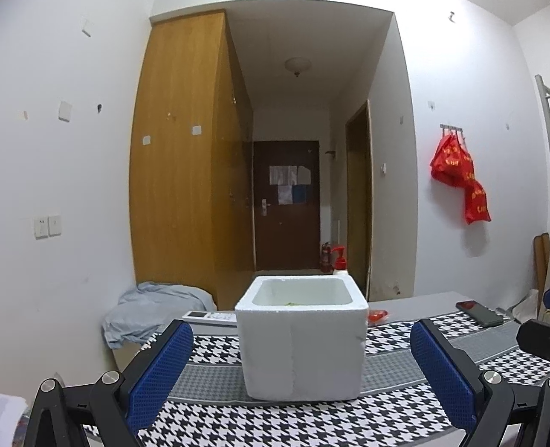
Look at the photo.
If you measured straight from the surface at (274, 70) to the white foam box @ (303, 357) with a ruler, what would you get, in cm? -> I'd say 299 cm.
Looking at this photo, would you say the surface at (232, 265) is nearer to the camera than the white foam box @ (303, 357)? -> no
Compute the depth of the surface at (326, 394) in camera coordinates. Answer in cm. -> Estimated at 32 cm.
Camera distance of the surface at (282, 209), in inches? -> Close to 161 in.
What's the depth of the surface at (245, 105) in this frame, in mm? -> Depth: 3010 mm.
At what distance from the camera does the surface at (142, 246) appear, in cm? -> The depth is 159 cm.
